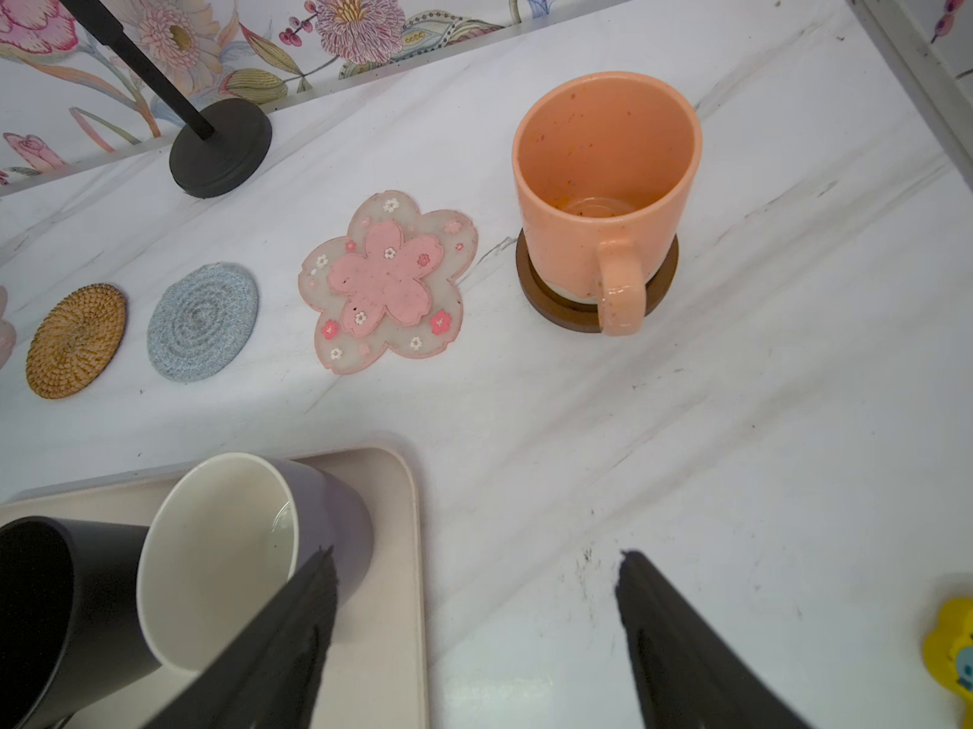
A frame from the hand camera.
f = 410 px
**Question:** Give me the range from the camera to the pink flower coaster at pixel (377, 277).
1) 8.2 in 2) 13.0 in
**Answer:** 2

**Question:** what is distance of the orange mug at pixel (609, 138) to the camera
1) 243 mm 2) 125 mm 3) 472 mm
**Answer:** 1

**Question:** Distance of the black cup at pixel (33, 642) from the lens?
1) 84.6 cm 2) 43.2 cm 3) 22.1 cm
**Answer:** 3

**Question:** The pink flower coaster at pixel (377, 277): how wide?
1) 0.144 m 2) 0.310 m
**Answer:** 1

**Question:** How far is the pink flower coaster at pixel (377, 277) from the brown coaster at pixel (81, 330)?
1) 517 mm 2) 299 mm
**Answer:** 2

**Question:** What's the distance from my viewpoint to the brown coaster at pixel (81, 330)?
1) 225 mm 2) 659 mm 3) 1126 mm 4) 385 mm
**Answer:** 4

